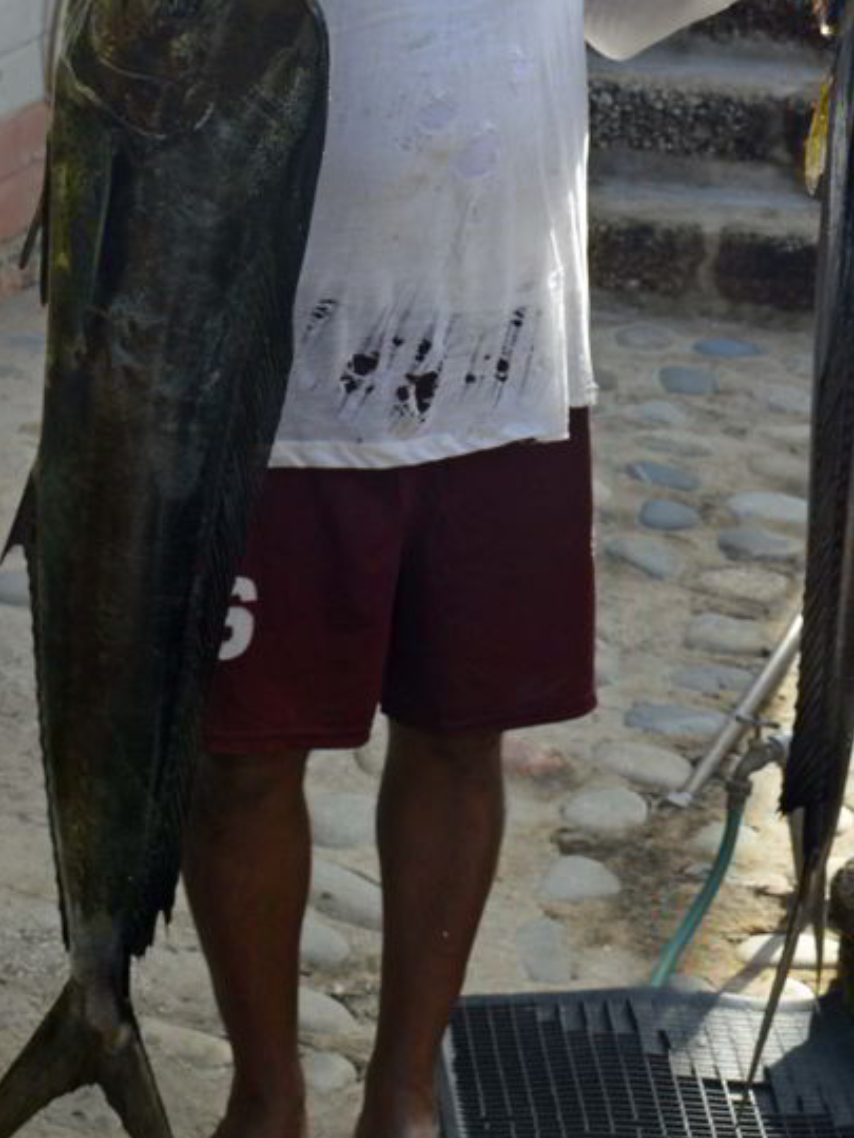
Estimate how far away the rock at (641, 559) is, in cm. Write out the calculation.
Edge pixels: (600, 543), (682, 567)
Real size ≈ 15.7 cm
Apparent size = √((682 − 600)² + (567 − 543)²) = 85 px
Focal length ≈ 2820 px
Depth = focal length × real size ÷ apparent size = 2820 × 15.7 ÷ 85 = 520.9 cm
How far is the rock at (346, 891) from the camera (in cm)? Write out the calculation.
Edge pixels: (315, 860), (377, 930)
Real size ≈ 13.0 cm
Apparent size = √((377 − 315)² + (930 − 860)²) = 94 px
Depth = focal length × real size ÷ apparent size = 2820 × 13.0 ÷ 94 = 390.0 cm
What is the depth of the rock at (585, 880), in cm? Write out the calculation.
Edge pixels: (541, 882), (620, 882)
Real size ≈ 11.1 cm
Apparent size = 620 − 541 = 79 px
Depth = focal length × real size ÷ apparent size = 2820 × 11.1 ÷ 79 = 396.2 cm
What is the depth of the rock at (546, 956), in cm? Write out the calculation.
Edge pixels: (544, 914), (544, 990)
Real size ≈ 10.2 cm
Apparent size = 990 − 914 = 76 px
Depth = focal length × real size ÷ apparent size = 2820 × 10.2 ÷ 76 = 378.5 cm
